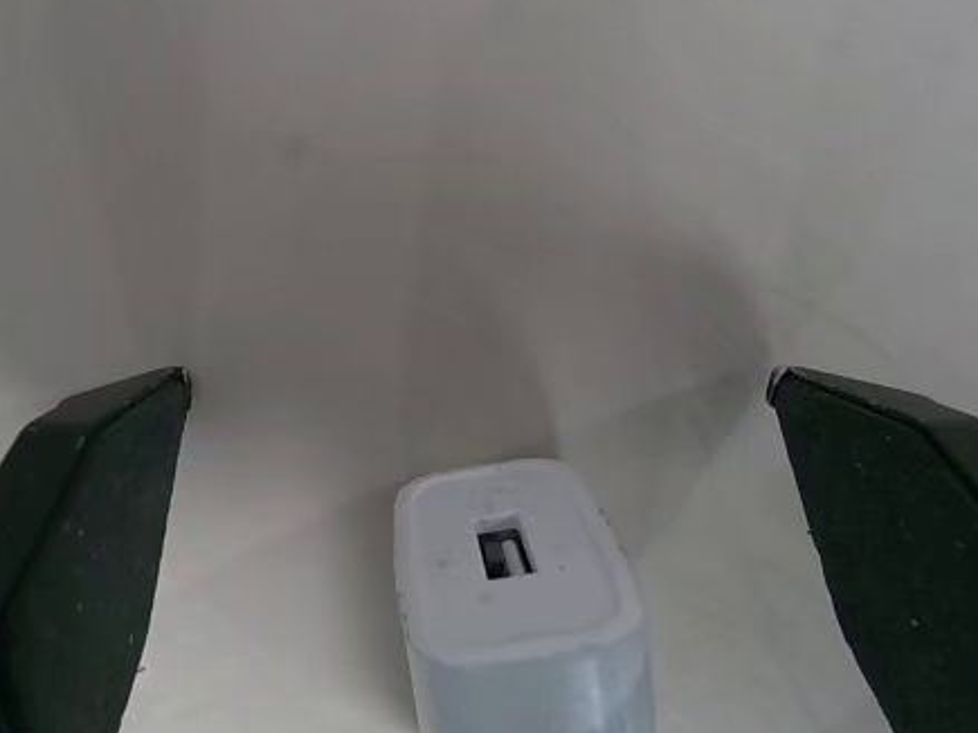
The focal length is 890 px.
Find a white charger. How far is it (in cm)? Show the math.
Position in the image: (524, 632)
Edges: (415, 687), (646, 649)
Size in the image = sqrt((646 - 415)^2 + (687 - 649)^2) = 234 px
True size ≈ 2.4 cm
Depth = focal length * true size / size in the image = 890 * 2.4 / 234 = 9.1 cm
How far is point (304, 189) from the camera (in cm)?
10.1
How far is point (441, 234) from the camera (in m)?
0.104
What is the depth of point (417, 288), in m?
0.106
